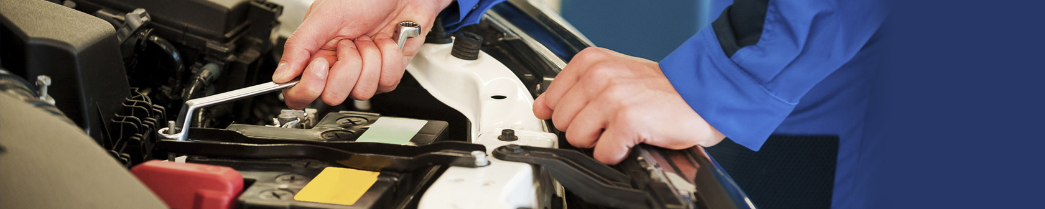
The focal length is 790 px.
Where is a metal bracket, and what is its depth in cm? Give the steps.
Pixel: (338, 153)
Endpoints: (156, 147), (485, 150)
Size in pixels = √((485 − 156)² + (150 − 147)²) = 329 px
Real size ≈ 19.8 cm
Distance = focal length × real size / size in pixels = 790 × 19.8 / 329 = 47.5 cm
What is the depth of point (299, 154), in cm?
47.5
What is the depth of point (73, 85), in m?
0.463
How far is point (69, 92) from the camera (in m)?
0.462
